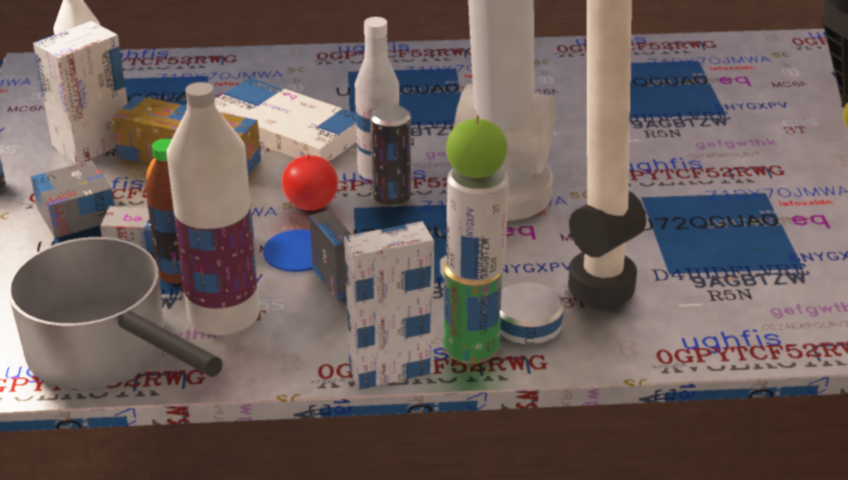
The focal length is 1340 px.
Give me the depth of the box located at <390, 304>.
4.9 ft.
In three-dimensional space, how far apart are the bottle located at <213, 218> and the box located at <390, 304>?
0.7 ft.
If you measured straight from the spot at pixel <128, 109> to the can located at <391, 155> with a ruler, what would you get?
1.3 ft.
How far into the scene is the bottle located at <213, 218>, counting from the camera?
5.0 ft.
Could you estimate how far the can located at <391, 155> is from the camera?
5.9 ft.
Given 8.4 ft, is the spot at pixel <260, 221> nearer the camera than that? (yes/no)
Yes.
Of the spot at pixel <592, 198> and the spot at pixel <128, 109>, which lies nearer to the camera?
The spot at pixel <592, 198>.
